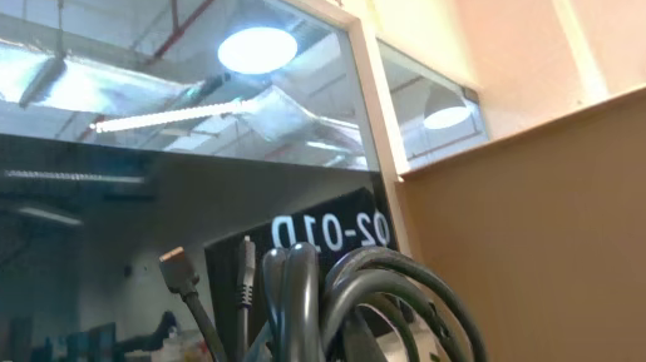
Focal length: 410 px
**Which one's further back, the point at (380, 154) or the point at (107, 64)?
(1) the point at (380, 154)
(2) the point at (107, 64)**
(1)

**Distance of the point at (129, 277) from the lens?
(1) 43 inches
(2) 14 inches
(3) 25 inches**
(3)

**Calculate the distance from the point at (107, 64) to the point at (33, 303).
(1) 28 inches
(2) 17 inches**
(2)

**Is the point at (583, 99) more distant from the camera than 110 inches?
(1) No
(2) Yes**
(1)

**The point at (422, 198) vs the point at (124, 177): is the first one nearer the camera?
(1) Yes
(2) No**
(2)

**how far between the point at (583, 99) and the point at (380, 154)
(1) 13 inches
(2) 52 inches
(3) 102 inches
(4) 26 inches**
(2)

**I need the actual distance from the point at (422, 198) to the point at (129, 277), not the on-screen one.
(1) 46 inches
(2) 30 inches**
(2)

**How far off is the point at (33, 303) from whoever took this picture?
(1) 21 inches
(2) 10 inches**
(1)

